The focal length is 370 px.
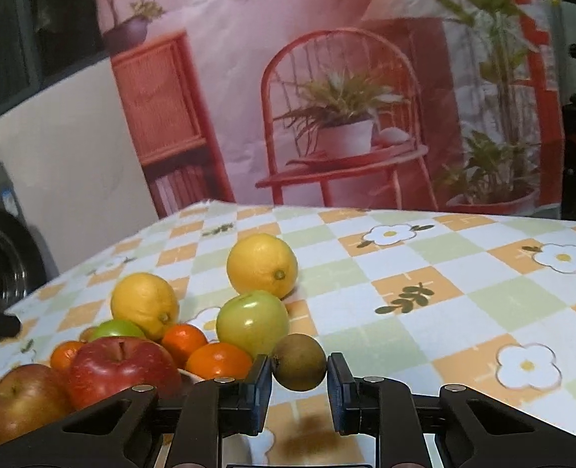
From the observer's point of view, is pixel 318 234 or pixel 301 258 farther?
pixel 318 234

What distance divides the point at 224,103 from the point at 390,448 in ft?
3.017

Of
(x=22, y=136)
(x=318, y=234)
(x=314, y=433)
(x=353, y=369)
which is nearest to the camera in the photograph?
(x=314, y=433)

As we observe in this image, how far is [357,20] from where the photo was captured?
0.833 metres

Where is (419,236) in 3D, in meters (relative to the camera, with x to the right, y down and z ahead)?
(0.133, 0.001, 0.366)

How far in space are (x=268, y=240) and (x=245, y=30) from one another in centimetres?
74.1

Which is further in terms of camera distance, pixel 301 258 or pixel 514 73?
pixel 514 73

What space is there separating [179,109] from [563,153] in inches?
46.23

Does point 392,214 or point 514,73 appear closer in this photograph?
point 392,214

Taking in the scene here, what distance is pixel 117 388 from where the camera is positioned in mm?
153

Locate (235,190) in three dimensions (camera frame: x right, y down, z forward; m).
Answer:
(-0.134, -0.113, 0.960)

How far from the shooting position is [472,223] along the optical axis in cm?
36.6

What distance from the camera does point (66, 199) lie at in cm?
122.1

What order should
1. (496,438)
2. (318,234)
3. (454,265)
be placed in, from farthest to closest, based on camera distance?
(318,234)
(454,265)
(496,438)

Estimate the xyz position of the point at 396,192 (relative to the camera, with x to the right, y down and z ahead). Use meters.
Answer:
(0.294, -0.118, 0.991)

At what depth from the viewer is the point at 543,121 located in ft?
3.043

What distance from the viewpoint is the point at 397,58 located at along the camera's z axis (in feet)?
2.862

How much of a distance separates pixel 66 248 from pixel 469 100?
1.469 meters

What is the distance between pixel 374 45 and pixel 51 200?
1210 mm

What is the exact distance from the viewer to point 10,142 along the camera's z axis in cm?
112.3

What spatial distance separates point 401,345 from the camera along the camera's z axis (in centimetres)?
21.9

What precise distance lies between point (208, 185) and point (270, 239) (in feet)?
2.246

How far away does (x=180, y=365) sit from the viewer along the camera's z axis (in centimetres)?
22.1
